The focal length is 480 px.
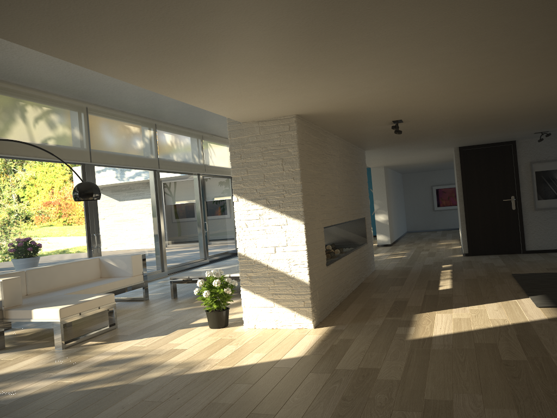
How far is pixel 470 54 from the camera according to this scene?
298 cm

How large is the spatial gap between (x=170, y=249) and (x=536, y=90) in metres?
7.40

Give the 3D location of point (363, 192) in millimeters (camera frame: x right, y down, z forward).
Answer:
(1313, -160, 7442)

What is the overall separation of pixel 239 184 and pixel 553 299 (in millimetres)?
3246

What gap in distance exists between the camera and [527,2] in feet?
7.29

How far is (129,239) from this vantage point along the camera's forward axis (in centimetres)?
845

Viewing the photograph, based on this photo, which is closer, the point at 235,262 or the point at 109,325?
the point at 109,325

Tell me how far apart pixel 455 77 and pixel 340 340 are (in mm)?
2218

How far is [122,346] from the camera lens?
4.30 m

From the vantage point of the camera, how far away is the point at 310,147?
4.80 metres

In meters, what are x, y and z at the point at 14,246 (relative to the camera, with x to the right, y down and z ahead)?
(-3.41, 0.57, 6.25)

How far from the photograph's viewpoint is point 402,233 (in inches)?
570

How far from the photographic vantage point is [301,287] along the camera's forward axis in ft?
14.4

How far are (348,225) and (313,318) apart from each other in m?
3.29

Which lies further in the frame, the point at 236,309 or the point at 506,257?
the point at 506,257

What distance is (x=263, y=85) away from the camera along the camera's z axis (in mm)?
3299

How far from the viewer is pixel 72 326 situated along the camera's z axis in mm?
5387

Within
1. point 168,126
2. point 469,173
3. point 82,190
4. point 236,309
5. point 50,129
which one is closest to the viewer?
point 82,190

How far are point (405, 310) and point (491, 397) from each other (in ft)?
7.24

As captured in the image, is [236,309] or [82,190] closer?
[82,190]

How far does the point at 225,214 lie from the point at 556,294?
343 inches

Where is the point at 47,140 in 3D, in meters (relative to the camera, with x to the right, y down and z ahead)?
(-3.27, -0.88, 6.82)

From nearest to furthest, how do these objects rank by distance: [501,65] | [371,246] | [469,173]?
1. [501,65]
2. [371,246]
3. [469,173]
